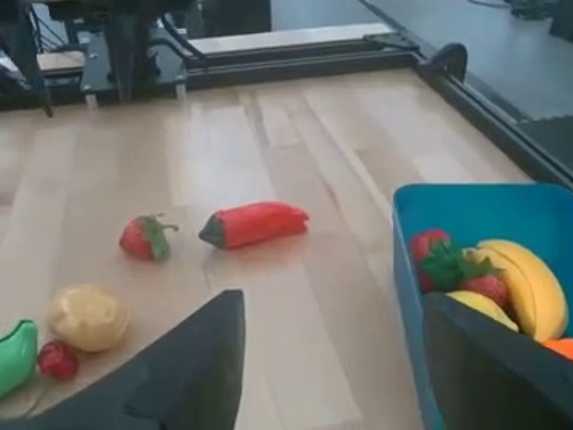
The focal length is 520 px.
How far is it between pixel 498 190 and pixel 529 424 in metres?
0.328

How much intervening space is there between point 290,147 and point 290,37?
1.038 ft

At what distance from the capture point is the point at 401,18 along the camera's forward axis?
138.76 inches

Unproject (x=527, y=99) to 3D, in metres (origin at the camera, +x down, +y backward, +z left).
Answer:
(-0.564, -2.522, -1.183)

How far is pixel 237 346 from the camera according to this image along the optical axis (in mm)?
91

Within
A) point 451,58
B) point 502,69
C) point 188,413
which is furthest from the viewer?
point 502,69

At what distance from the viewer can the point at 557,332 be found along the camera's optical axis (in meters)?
0.314

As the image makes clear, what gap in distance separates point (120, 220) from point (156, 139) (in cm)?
14.7

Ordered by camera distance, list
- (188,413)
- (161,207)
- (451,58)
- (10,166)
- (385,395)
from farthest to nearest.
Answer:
(451,58) → (10,166) → (161,207) → (385,395) → (188,413)

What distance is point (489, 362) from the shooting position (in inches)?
2.95

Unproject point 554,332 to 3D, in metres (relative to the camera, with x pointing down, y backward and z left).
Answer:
(0.072, -0.313, -0.166)

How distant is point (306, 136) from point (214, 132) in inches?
4.03

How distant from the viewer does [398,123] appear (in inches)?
23.11

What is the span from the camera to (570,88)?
8.578ft

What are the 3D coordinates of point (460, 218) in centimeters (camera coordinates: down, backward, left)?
(0.3, -37.6, -12.8)

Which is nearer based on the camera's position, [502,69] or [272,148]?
[272,148]

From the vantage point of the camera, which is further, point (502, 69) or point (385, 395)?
point (502, 69)

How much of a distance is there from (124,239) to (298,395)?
7.32 inches

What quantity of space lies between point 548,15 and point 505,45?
66.0cm

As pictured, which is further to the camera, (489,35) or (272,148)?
(489,35)

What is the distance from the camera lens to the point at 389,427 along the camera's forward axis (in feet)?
0.946

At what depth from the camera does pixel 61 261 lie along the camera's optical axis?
0.407 meters

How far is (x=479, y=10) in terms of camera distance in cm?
365.6
